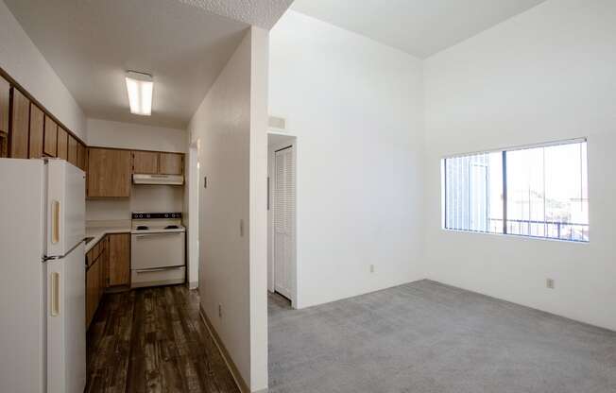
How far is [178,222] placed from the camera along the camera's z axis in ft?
17.4

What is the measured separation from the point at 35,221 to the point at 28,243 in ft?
0.35

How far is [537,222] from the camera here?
3.86 metres

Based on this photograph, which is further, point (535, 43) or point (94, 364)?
point (535, 43)

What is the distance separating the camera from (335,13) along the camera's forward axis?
12.6 feet

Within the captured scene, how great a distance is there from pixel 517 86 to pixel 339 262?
339 centimetres

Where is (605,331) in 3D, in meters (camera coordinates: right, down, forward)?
(3.16, 1.43, 3.09)

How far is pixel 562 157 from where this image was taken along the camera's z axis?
3629 mm

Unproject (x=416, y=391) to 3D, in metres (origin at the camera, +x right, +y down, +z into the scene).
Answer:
(0.79, 1.42, 2.11)

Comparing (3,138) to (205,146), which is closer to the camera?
(3,138)

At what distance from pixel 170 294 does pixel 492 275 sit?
469 cm

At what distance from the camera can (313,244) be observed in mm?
3850

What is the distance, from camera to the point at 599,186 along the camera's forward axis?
3.24 metres

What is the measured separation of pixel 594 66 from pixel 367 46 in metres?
2.73

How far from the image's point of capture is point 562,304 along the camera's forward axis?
3.47 metres

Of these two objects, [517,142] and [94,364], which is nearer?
[94,364]

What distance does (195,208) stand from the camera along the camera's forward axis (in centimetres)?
457

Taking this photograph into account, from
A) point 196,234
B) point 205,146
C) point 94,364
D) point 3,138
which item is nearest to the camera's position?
point 3,138

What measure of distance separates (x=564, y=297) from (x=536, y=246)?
2.09 feet

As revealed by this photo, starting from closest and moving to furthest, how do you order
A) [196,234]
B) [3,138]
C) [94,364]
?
[3,138]
[94,364]
[196,234]

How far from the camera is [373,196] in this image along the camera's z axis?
14.6 ft

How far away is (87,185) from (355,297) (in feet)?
14.3

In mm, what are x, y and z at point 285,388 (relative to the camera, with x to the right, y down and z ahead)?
(-164, 1417, 2139)
